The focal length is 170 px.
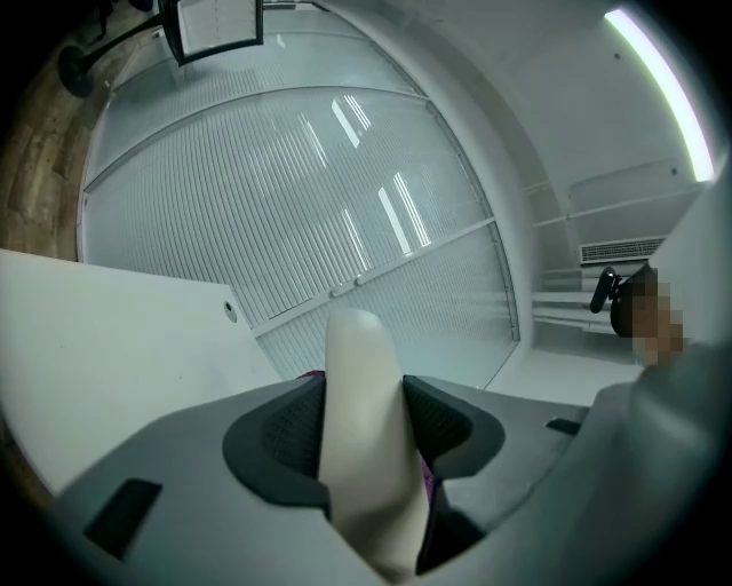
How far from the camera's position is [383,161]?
745 millimetres

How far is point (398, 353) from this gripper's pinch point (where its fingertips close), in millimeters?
708

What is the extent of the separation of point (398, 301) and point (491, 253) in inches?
35.24

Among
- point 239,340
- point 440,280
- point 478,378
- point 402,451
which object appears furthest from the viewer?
point 478,378

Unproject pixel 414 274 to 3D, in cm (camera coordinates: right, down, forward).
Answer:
(23.4, -8.7, 80.3)

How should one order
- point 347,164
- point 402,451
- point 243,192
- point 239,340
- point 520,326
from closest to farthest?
1. point 402,451
2. point 239,340
3. point 243,192
4. point 347,164
5. point 520,326

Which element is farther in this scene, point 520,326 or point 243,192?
point 520,326

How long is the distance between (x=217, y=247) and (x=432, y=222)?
974 millimetres

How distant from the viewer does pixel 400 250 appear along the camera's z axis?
30.10 inches

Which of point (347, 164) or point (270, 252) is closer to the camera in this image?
point (270, 252)

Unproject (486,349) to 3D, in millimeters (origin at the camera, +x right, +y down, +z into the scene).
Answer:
(859, 408, 1047)

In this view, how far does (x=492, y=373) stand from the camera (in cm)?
108.9

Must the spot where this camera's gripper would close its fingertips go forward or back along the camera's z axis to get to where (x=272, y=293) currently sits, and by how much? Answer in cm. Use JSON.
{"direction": "forward", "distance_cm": 45.4}

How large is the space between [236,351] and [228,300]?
0.578 ft

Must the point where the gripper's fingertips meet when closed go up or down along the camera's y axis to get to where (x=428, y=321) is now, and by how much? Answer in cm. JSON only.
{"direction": "down", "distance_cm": 9.2}

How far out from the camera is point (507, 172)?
4.132 ft

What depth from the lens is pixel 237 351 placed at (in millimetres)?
356

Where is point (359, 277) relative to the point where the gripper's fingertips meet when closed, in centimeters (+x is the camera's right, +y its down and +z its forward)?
(-3.1, -11.1, 55.8)

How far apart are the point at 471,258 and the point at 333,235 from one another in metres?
0.868

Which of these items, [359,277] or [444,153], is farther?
[444,153]

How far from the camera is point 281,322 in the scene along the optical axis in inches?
22.00

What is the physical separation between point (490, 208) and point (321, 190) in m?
1.221

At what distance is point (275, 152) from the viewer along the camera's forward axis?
55.2 cm

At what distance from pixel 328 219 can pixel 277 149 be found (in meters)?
0.393

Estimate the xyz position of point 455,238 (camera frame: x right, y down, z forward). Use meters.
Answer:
(0.511, -0.304, 0.891)

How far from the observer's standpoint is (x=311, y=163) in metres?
0.611

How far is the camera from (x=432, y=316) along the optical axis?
84.6 cm
